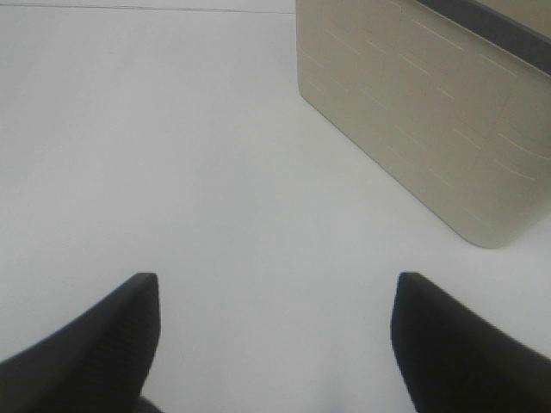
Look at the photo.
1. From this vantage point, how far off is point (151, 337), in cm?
11.1 centimeters
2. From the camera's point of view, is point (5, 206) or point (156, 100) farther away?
Point (156, 100)
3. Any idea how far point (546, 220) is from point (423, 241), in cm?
12.5 centimeters
